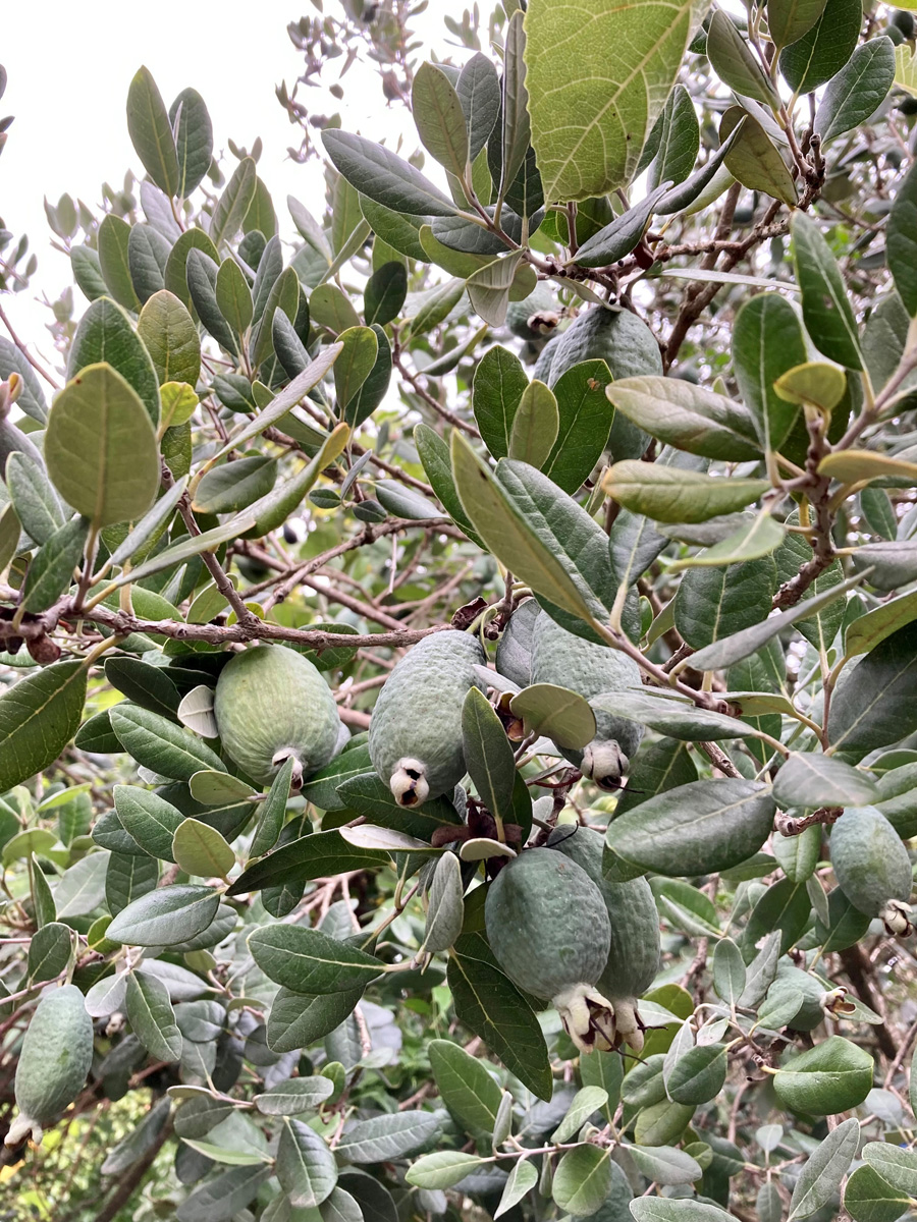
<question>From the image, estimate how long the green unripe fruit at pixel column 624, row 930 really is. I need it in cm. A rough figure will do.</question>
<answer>7</answer>
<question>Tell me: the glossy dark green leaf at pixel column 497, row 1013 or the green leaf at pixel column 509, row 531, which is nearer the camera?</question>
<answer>green leaf</answer>
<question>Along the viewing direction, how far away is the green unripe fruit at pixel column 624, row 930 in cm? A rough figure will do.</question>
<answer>31</answer>
